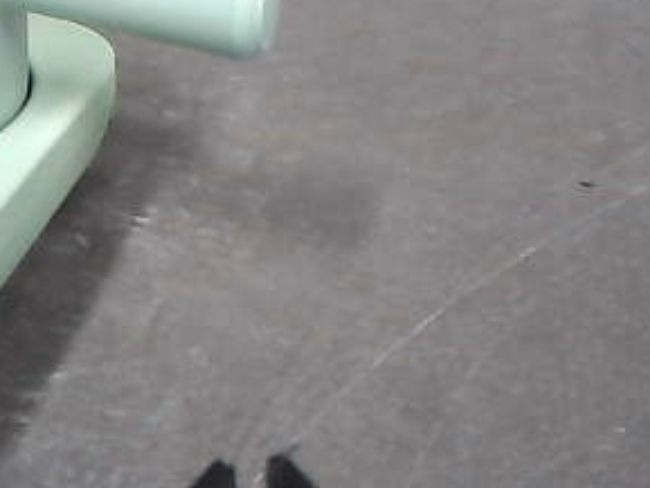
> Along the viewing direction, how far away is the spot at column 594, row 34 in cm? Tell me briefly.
Depth: 62.3 cm.
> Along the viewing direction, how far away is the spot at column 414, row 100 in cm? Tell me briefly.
Depth: 51.5 cm.
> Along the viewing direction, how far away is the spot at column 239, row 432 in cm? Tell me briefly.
Depth: 30.0 cm.
